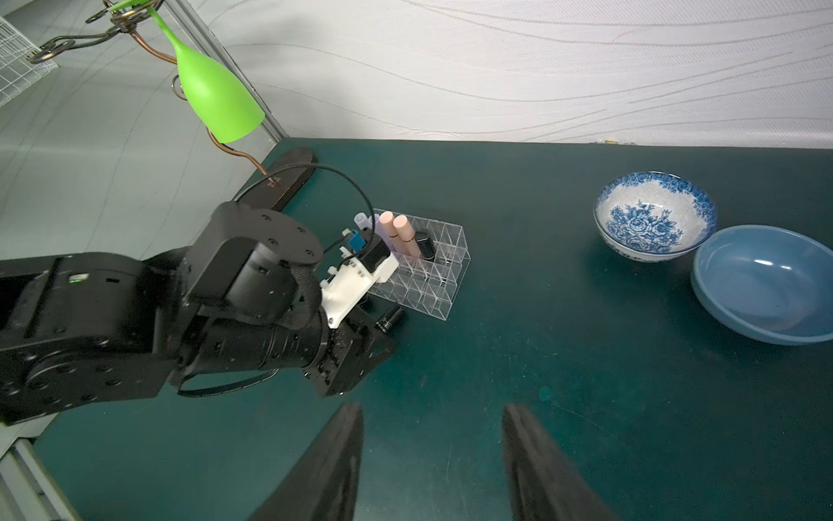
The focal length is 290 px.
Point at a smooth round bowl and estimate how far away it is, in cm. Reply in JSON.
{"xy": [762, 274], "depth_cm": 31.1}
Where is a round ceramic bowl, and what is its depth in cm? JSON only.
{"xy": [655, 214], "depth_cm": 36.4}
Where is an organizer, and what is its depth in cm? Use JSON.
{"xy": [423, 285], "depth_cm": 42.8}
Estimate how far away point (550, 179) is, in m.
0.476
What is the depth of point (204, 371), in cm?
20.3
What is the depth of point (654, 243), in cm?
35.4
